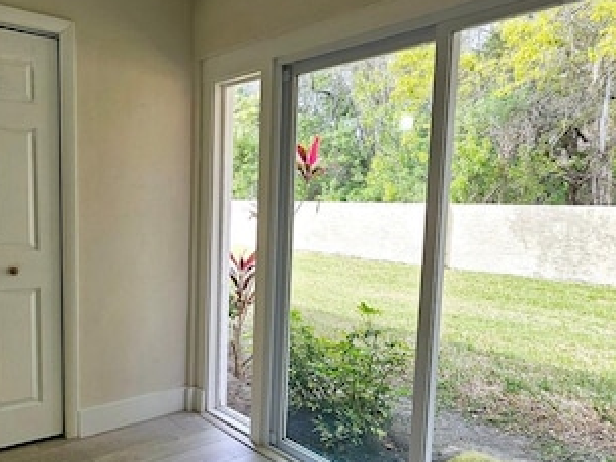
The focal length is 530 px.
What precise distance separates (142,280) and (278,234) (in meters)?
0.92

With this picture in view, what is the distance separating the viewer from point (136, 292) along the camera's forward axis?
9.75 feet

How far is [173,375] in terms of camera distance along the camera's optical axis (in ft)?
10.4

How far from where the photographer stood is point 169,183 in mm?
3083

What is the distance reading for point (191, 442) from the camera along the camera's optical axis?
277cm

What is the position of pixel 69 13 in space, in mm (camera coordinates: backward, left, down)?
(-2646, 1229, -1102)

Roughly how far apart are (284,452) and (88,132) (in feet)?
6.50

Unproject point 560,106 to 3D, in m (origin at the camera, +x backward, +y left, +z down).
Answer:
(-1.86, -0.80, -0.40)

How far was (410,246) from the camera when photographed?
2231 millimetres

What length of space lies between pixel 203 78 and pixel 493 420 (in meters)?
2.33

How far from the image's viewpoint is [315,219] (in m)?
2.62

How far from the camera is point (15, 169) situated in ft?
8.21

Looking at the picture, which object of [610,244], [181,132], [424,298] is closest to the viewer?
[610,244]

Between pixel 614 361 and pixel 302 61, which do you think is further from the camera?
pixel 302 61

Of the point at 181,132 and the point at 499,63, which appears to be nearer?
the point at 499,63

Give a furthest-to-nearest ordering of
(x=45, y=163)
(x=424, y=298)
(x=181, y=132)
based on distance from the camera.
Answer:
(x=181, y=132) > (x=45, y=163) > (x=424, y=298)

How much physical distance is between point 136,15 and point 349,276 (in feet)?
6.06

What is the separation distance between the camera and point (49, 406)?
2.68m

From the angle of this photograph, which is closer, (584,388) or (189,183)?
(584,388)

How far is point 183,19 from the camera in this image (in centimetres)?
310

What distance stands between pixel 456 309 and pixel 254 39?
168 centimetres

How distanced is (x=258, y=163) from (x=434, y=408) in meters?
1.46

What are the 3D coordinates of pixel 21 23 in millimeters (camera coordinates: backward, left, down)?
(-2475, 1396, -996)
